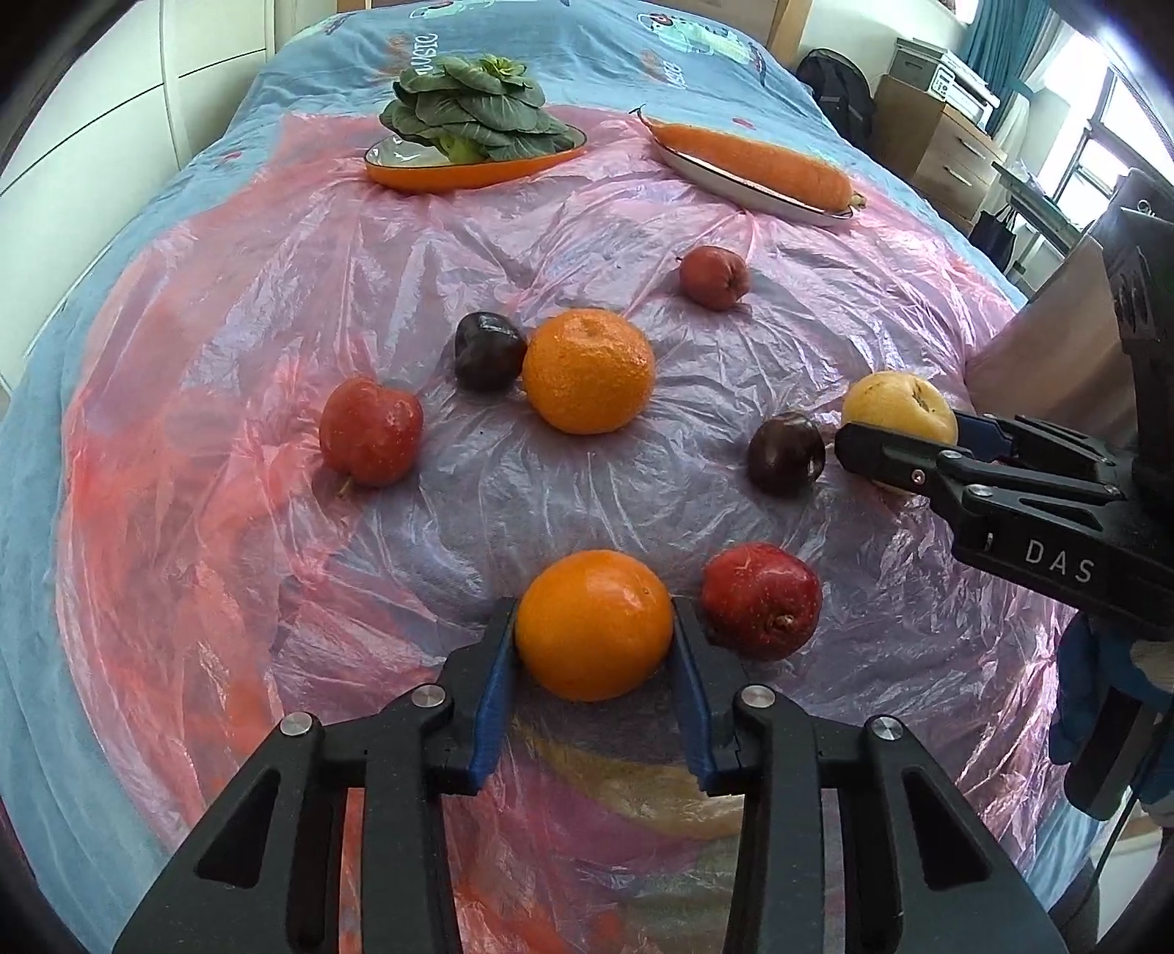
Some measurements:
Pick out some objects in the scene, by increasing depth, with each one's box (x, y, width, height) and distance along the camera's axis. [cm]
1. red fruit: [701, 542, 121, 119], 10.9 cm
2. red fruit: [319, 377, 104, 110], 11.7 cm
3. dark brown fruit: [746, 412, 79, 85], 14.5 cm
4. dark brown fruit: [454, 311, 74, 81], 14.6 cm
5. red fruit: [679, 246, 72, 65], 18.3 cm
6. orange plate: [365, 128, 221, 66], 24.6 cm
7. white plate: [365, 127, 221, 41], 24.9 cm
8. white plate: [654, 139, 201, 89], 26.5 cm
9. orange carrot: [637, 111, 227, 102], 28.1 cm

